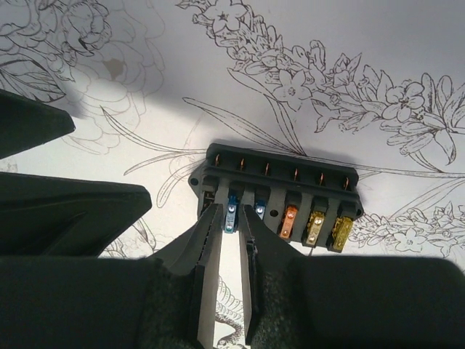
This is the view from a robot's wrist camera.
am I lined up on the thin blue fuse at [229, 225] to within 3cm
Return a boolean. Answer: True
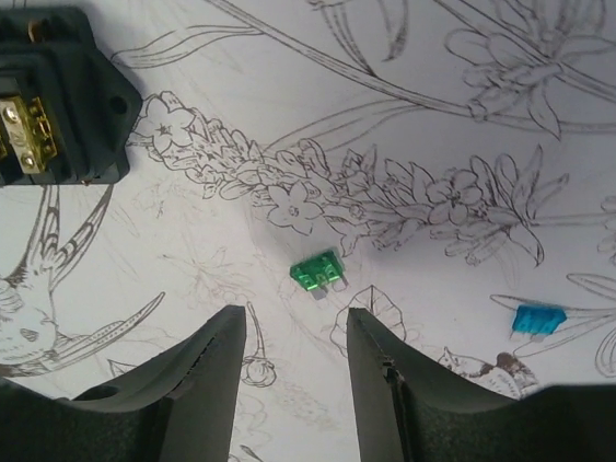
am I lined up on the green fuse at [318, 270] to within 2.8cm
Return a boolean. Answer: True
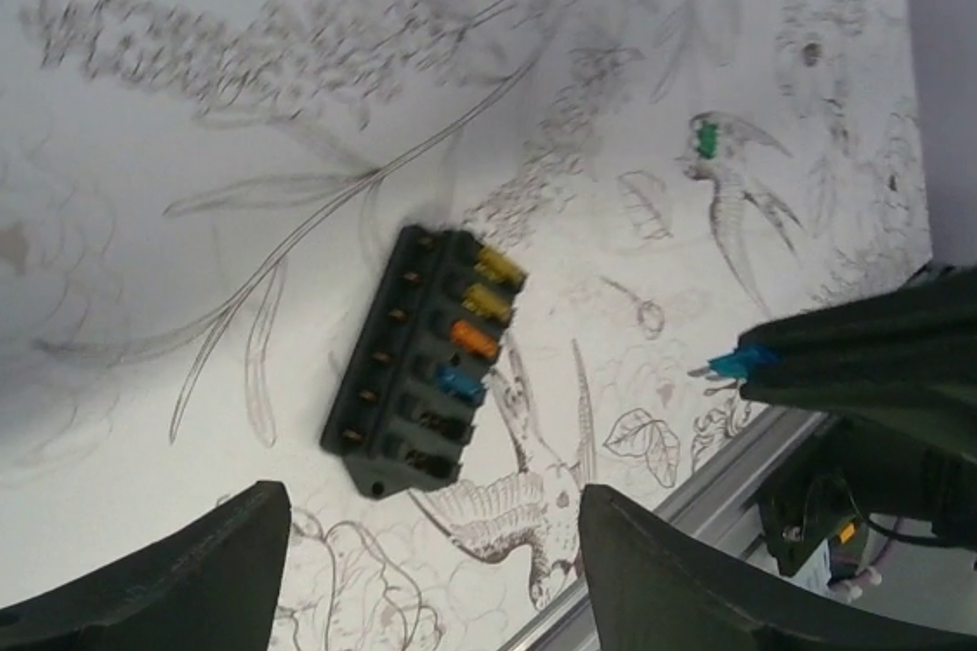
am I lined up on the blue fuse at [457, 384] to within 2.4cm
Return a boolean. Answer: False
